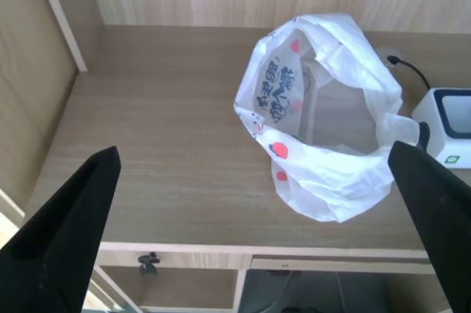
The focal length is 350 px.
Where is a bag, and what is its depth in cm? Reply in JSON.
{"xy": [318, 101], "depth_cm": 58.1}
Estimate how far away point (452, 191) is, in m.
0.092
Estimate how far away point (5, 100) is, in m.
0.462
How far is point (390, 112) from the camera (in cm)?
49.2
